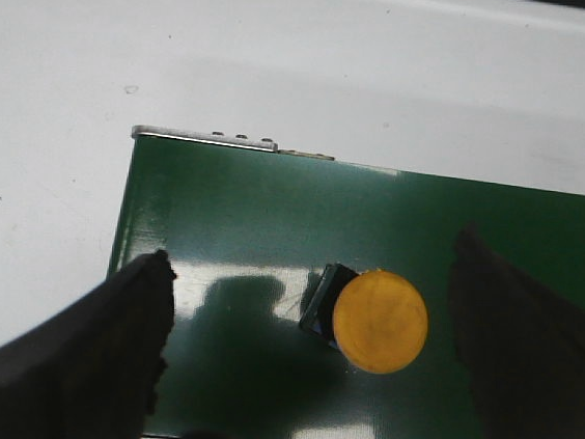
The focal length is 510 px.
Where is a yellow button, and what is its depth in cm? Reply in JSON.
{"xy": [379, 319], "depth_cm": 18.9}
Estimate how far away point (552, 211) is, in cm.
28.9
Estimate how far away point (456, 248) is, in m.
0.12
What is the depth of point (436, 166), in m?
0.36
